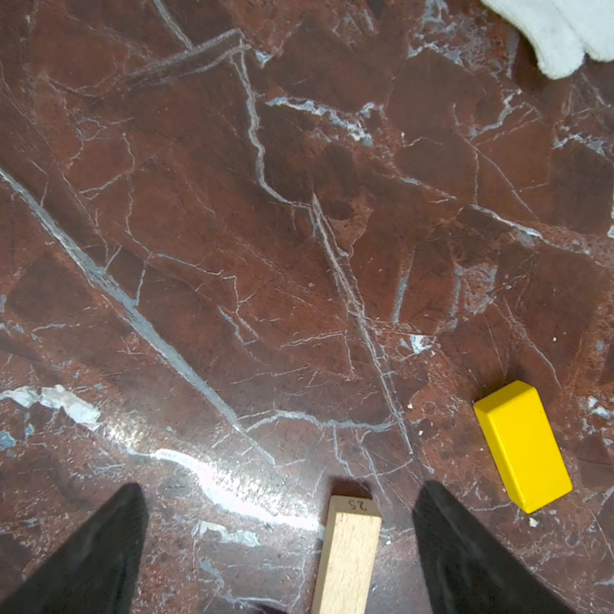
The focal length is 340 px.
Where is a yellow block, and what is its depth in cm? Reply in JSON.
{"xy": [509, 412], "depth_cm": 17.8}
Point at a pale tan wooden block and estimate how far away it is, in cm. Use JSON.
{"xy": [342, 574], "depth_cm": 18.0}
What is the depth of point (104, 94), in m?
0.165
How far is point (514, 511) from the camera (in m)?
0.199
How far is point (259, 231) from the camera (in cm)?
17.5
